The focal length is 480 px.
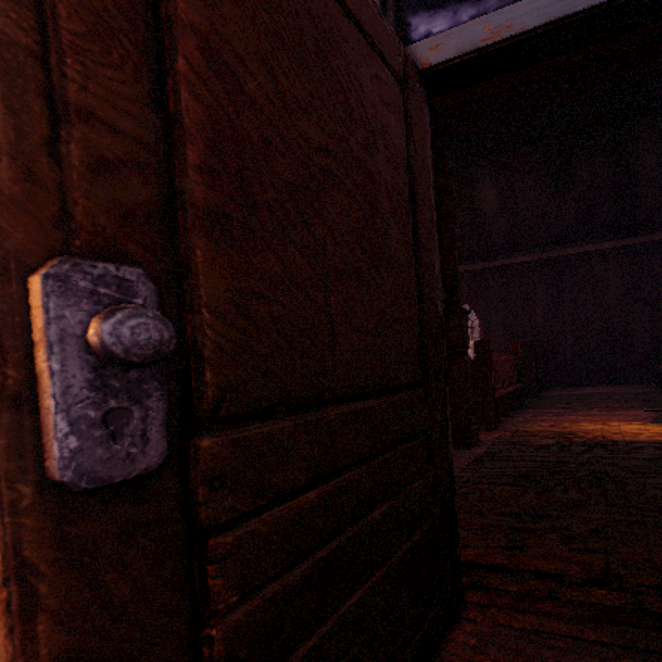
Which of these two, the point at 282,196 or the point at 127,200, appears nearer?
the point at 127,200

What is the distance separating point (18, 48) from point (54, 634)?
2.19ft

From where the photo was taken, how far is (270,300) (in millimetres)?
954

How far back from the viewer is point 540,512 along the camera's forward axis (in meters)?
2.93

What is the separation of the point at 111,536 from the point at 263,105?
0.83 metres

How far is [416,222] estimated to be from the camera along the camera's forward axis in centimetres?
178

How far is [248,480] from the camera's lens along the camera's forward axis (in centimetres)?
83

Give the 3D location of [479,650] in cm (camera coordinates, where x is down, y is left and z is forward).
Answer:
(111, -51, 152)

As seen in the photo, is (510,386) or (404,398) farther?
(510,386)

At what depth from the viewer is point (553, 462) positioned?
165 inches

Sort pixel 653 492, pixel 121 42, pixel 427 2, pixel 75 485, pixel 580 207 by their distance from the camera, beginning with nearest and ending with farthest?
1. pixel 75 485
2. pixel 121 42
3. pixel 653 492
4. pixel 427 2
5. pixel 580 207

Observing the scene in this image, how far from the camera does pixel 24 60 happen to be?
0.60 meters

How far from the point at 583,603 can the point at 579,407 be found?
7.35 meters

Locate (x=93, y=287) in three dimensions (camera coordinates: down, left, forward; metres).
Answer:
(-0.05, 0.29, 0.60)

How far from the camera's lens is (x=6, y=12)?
1.95 feet

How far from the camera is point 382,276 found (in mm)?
1445

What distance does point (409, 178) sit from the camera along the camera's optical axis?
5.71 feet

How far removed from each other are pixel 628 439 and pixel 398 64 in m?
4.97

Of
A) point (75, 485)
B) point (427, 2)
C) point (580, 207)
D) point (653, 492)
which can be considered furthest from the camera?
point (580, 207)

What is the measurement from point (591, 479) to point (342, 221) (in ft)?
11.1

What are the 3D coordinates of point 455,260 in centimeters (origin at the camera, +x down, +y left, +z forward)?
(-84, -154, 588)

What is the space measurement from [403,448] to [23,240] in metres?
1.16

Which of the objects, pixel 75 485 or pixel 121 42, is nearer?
pixel 75 485
